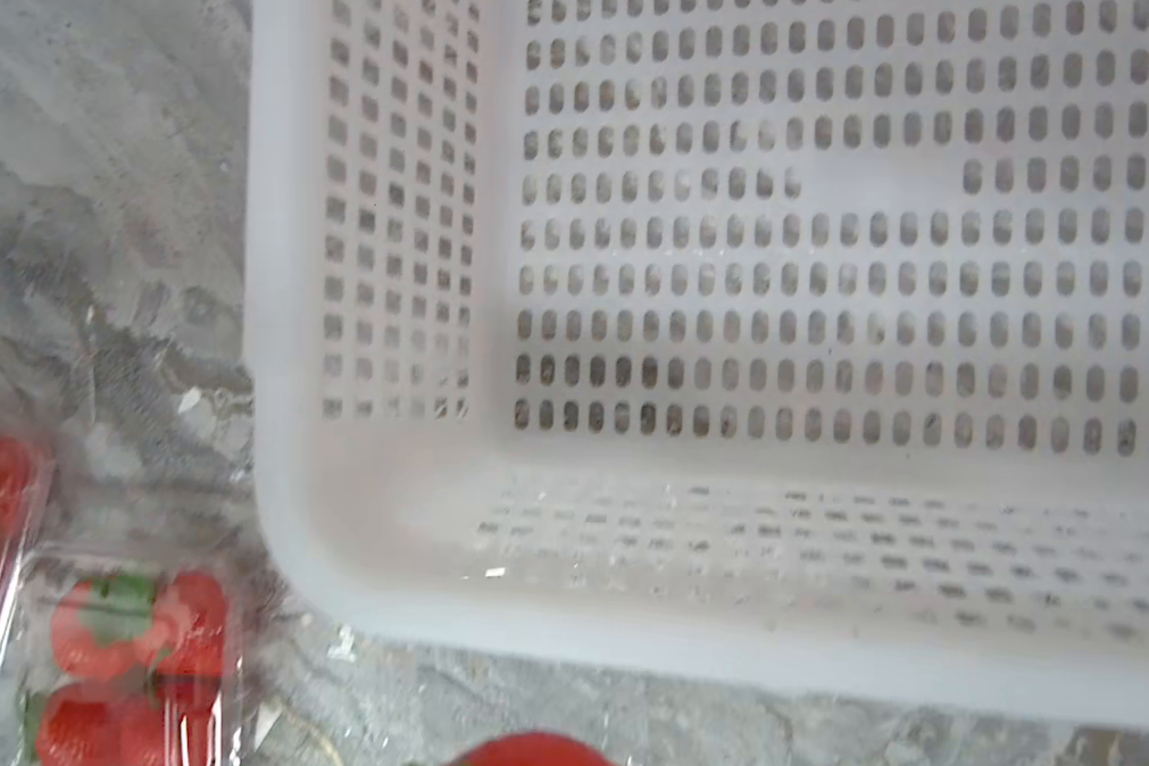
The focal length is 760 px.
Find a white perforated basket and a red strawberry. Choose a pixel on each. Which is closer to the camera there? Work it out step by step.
White perforated basket: at (960, 182), depth ≈ 26.3 cm
Red strawberry: at (74, 741), depth ≈ 30.1 cm
Depths: 26.3 < 30.1
Closer to the camera: white perforated basket
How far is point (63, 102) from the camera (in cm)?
34.7
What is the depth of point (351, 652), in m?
0.31
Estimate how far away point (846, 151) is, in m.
0.27
